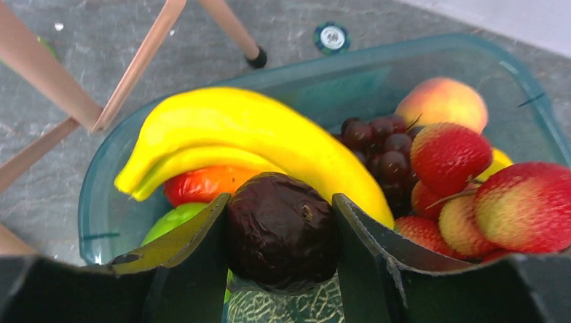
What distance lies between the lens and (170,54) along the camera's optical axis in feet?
0.978

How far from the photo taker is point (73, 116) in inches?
8.61

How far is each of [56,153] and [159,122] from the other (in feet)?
0.480

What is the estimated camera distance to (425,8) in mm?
375

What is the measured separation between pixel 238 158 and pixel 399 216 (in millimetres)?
117

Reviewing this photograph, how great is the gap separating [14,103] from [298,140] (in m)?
0.254

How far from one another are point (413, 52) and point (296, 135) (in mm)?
147

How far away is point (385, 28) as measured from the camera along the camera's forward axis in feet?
1.166

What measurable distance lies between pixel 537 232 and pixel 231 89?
15.6 cm

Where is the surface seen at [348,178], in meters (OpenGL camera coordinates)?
(0.034, -0.009, -0.172)

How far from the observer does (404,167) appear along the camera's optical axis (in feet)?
0.707

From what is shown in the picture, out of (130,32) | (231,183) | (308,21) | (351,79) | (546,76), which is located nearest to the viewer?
(231,183)

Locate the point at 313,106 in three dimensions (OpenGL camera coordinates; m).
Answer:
(0.023, 0.046, -0.262)

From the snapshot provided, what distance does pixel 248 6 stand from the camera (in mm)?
327

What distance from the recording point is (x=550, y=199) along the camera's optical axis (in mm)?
116

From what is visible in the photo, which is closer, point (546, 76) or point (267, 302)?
point (267, 302)

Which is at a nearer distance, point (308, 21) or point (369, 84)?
point (369, 84)

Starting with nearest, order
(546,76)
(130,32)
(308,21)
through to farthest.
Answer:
(130,32) < (308,21) < (546,76)

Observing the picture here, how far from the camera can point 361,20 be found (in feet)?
1.153

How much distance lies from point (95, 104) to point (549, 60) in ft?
1.666

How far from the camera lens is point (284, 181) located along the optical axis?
0.128 m

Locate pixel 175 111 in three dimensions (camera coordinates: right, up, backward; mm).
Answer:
(-61, 28, -174)

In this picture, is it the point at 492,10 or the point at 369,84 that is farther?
the point at 492,10
